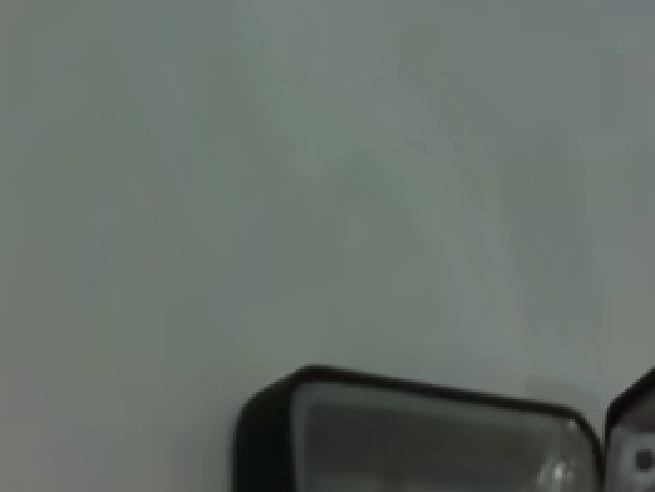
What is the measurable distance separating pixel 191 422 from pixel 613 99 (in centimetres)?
14.0

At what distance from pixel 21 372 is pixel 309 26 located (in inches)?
3.78

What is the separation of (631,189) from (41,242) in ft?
0.468

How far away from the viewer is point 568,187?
31.6 cm

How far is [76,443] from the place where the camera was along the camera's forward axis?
227mm

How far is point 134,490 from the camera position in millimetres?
230

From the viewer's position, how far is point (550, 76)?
325mm

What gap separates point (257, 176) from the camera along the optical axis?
26.6cm

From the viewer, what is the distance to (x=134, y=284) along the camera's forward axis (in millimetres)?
242

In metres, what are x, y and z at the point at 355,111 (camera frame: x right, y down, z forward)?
(0.005, -0.025, 0.287)

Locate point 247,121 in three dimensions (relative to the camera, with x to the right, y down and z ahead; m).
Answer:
(-0.014, -0.022, 0.269)

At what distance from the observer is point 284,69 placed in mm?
279

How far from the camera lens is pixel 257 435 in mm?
237

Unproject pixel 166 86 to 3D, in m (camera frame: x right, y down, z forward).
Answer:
(-0.028, -0.027, 0.260)

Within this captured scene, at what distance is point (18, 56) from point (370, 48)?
78mm

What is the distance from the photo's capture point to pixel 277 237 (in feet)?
0.866
